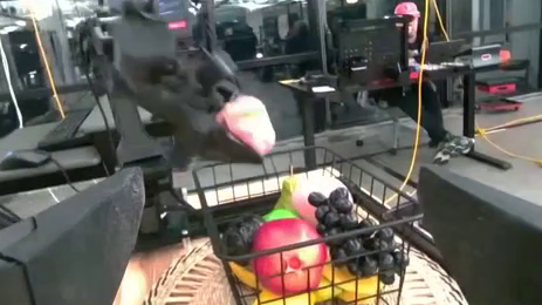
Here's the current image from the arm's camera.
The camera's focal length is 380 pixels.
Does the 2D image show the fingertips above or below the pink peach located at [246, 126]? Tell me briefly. The fingertips appear below the pink peach located at [246, 126] in the 2D image.
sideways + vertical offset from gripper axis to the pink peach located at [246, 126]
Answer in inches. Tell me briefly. It's 0.7 in to the left and 4.7 in down.
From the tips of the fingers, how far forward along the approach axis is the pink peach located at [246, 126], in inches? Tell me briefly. Looks like 13.2 in.
